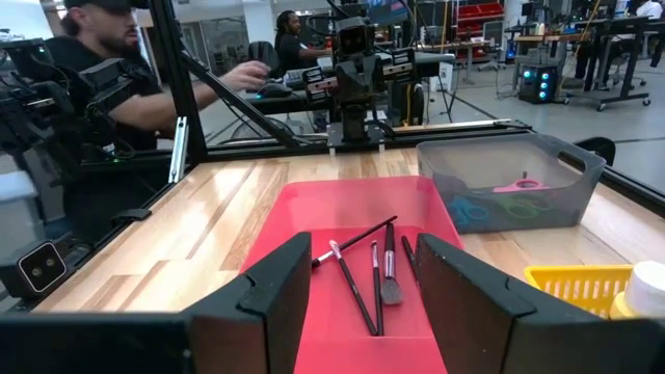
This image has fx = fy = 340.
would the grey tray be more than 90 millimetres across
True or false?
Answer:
True
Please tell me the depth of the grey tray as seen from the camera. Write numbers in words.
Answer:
Three hundred ninety-four millimetres
